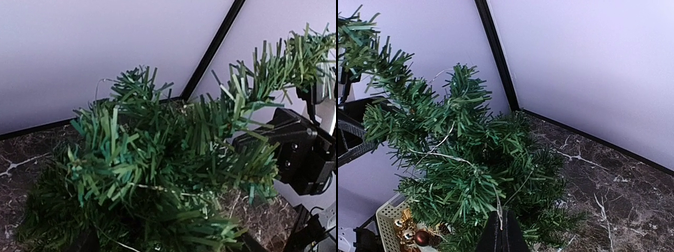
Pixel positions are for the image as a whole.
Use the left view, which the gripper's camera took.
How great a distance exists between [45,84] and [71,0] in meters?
0.22

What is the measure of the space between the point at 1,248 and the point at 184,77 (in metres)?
0.90

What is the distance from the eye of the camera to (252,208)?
26.85 inches

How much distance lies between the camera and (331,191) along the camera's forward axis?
2.425 feet

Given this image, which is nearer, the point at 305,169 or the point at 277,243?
the point at 305,169

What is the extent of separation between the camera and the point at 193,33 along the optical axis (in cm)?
79.7

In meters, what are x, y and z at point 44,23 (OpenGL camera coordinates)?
(-0.258, 0.216, -0.396)

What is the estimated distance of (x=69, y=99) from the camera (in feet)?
1.99

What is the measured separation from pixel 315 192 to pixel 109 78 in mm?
610

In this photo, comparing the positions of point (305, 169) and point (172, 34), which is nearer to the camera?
point (305, 169)

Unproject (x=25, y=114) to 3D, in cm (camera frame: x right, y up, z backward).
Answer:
(-37.5, 2.8, -52.1)

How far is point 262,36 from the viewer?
800 millimetres

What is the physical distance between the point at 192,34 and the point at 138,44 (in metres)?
0.25

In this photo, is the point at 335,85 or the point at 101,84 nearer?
the point at 335,85

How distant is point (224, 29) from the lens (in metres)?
0.88

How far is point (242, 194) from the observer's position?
71.6 cm

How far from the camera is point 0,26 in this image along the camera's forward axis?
32.9 centimetres
